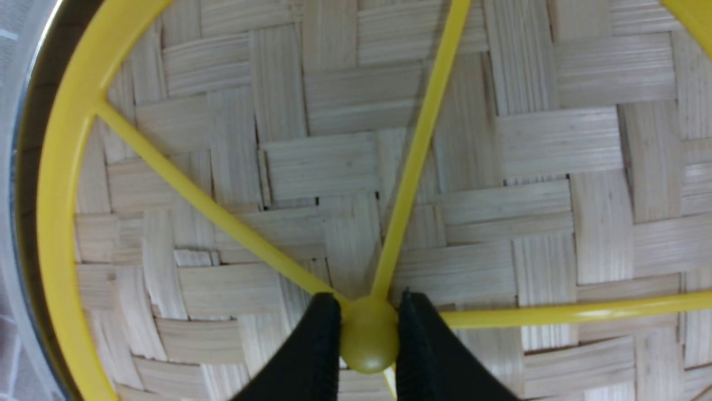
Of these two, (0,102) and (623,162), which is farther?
(0,102)

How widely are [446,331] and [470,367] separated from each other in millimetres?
13

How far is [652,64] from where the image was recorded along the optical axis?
109 mm

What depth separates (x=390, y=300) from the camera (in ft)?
0.398

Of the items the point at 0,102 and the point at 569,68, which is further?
the point at 0,102

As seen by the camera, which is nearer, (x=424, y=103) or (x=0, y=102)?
(x=424, y=103)

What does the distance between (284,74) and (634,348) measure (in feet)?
0.342

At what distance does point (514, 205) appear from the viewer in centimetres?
11.6

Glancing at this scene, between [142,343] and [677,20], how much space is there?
0.503ft

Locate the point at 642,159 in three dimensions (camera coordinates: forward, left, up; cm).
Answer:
(11.2, -6.3, 1.0)

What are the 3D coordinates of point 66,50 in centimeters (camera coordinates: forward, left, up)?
(14.5, 8.3, 4.5)

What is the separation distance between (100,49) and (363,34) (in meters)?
0.067

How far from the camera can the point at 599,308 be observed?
0.383 feet

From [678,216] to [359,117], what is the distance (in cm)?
7.5

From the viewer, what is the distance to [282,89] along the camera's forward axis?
0.119 m

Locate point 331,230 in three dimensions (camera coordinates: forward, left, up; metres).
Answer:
(0.123, 0.007, -0.006)

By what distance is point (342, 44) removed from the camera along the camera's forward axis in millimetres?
116

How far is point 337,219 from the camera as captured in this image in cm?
12.3

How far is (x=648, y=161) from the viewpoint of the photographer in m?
0.112

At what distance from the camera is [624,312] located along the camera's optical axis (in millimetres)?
116
